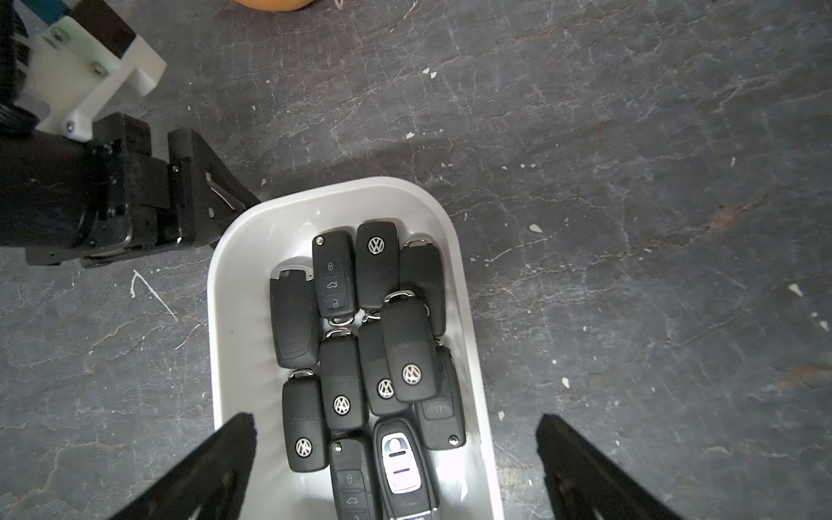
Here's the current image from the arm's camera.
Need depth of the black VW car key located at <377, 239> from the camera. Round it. about 22 centimeters
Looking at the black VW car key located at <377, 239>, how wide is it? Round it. about 3 centimeters
